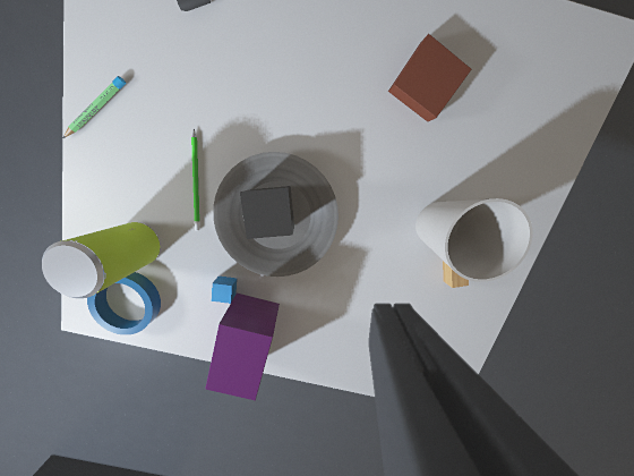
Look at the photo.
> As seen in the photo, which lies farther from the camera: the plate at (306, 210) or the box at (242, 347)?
The plate
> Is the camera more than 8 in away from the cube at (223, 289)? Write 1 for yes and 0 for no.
1
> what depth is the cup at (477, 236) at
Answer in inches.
Approx. 14.1 in
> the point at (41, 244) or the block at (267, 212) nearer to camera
The block at (267, 212)
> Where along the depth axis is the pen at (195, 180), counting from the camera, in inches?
Approx. 14.0 in
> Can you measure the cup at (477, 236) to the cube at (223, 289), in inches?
Approx. 13.9 in
